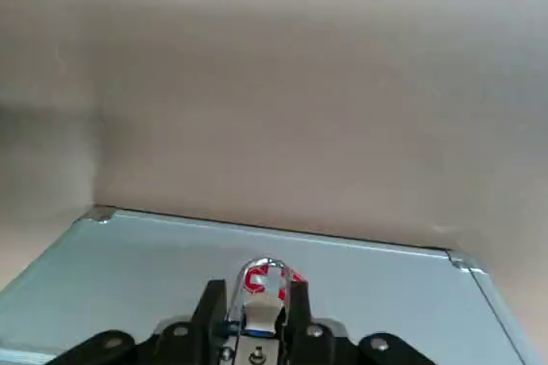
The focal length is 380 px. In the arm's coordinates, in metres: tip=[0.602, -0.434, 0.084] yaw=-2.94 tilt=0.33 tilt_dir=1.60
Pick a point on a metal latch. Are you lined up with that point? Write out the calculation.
Metal latch: pixel (257, 328)
Going straight down, the gripper lands at: (259, 301)
Gap right in the picture: about 0.001 m
Gap up in the picture: about 0.000 m
Picture right, in the arm's axes = (cos(yaw), sin(yaw)) = (cos(-2.94), sin(-2.94)) = (-0.980, -0.200)
Picture up, in the arm's axes = (-sin(yaw), cos(yaw)) = (0.200, -0.980)
Move = gap right * picture right + gap up * picture up = 0.001 * (-0.980, -0.200) + 0.000 * (0.200, -0.980) = (-0.001, 0.000) m
New position = tip + move = (0.602, -0.434) + (-0.001, 0.000) = (0.601, -0.434) m
Length of the move = sqrt((-0.001)^2 + 0.000^2) = 0.001 m
Lined up (within 0.02 m)? 0.001 < 0.02, so yes
